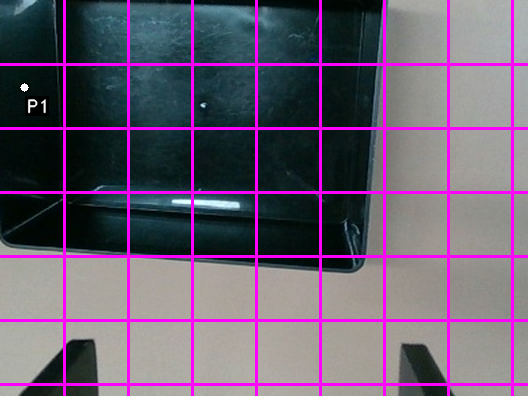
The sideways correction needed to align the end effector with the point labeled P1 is 0.221 m to the left.
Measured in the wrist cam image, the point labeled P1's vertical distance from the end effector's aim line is 0.098 m up.
